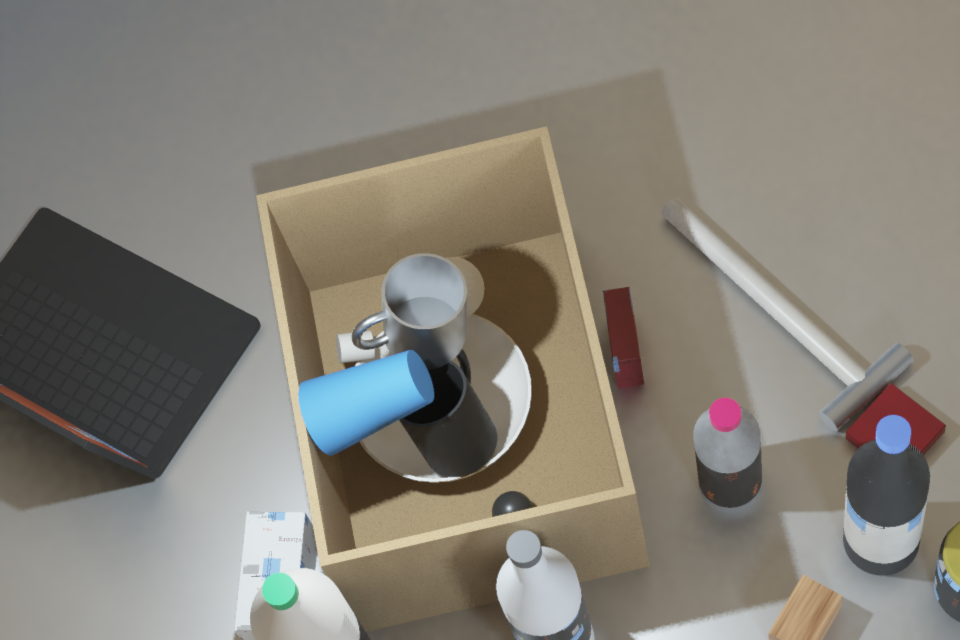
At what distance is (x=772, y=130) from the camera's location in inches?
94.35

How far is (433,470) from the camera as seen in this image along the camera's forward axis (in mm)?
2263

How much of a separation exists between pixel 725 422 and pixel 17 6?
1059 millimetres

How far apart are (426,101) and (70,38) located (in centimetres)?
44.1

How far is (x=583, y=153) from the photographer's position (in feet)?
7.925

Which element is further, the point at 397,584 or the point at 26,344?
the point at 26,344

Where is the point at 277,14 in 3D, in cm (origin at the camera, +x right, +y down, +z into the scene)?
(-23.6, -35.6, 254.3)

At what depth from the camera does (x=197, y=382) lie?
234.8 centimetres

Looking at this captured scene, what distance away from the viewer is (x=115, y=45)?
2555mm

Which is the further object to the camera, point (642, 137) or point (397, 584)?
point (642, 137)

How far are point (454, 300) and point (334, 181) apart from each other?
170mm

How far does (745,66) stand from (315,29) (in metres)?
0.498

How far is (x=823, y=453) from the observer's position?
7.338 feet

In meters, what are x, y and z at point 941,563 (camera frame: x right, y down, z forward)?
(0.439, 0.232, 2.079)

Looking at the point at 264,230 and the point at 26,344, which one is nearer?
the point at 264,230

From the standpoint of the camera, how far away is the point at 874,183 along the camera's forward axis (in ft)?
7.723

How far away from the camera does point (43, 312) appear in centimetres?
240.8
